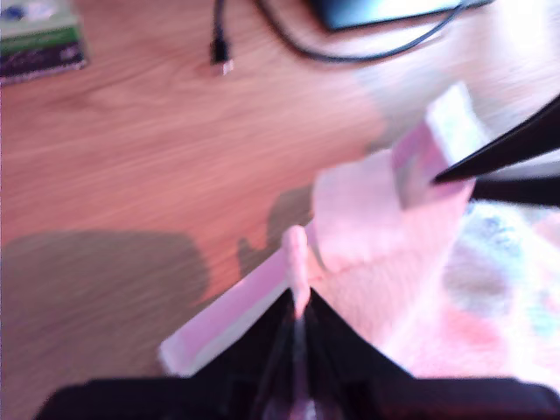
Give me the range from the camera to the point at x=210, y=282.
185 mm.
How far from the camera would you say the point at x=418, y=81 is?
289 mm.
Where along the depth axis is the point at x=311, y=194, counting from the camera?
221 mm.
